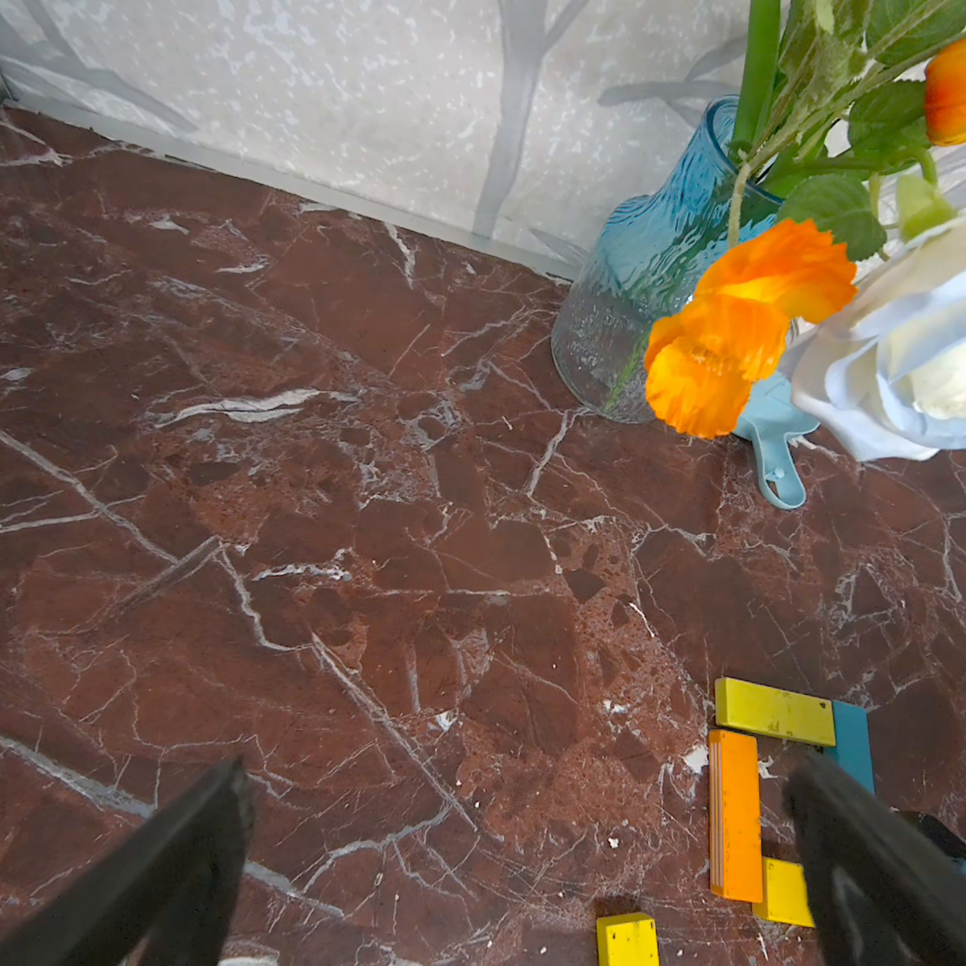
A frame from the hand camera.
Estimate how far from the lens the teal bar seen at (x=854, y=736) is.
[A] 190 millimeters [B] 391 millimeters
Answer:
B
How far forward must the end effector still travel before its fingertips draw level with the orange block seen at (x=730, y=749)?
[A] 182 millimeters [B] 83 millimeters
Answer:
A
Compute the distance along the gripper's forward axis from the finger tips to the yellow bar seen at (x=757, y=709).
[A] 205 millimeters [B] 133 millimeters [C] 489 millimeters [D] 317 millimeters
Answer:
A
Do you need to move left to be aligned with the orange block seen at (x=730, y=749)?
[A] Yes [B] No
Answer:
B
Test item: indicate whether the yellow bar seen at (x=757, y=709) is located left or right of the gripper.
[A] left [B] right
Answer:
B
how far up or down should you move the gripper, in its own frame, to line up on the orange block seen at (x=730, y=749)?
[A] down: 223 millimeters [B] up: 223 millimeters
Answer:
A
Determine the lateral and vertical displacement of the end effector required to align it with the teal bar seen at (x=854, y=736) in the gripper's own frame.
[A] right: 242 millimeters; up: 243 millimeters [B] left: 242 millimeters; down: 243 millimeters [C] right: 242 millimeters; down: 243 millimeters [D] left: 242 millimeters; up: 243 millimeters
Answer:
C
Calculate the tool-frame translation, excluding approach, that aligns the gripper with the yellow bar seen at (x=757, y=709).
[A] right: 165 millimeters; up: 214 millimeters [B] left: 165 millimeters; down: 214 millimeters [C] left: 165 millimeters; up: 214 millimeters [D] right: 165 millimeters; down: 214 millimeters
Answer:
D
